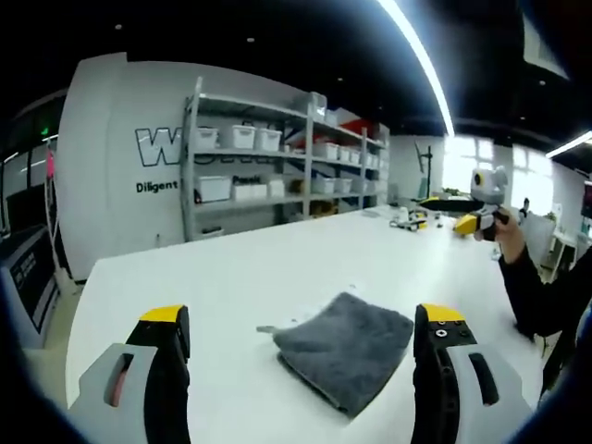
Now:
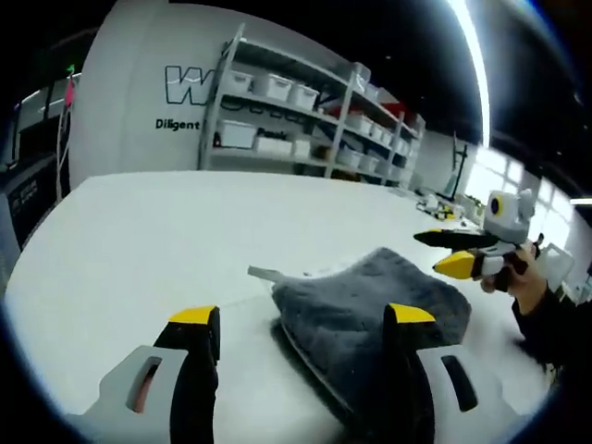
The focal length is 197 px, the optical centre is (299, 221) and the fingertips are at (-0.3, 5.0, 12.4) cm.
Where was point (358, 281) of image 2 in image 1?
[324, 320]
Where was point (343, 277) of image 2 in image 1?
[315, 320]
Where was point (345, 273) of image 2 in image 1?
[318, 316]
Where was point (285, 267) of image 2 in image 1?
[278, 319]
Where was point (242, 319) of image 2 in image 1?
[248, 362]
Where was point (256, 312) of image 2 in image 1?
[262, 354]
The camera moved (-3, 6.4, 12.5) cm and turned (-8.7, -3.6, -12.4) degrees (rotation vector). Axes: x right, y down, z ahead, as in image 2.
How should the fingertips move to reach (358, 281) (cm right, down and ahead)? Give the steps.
Match in image 1: (324, 320)
Lens distortion: too large to triangulate
Depth by eye ≈ 18.7 cm
Right of the camera ≈ 6.0 cm
Down from the camera ≈ 6.1 cm
From the fingertips = (right, down, depth) - fingertips = (6.0, 6.1, 18.7) - (-0.3, 5.0, 12.4) = (6.3, 1.1, 6.3) cm
Between the fingers? no
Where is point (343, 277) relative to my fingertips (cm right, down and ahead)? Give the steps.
Match in image 1: (315, 320)
Lens distortion: too large to triangulate
Depth by eye ≈ 19.0 cm
Right of the camera ≈ 4.5 cm
Down from the camera ≈ 5.7 cm
From the fingertips = (right, down, depth) - fingertips = (4.5, 5.7, 19.0) - (-0.3, 5.0, 12.4) = (4.8, 0.7, 6.6) cm
Between the fingers? no
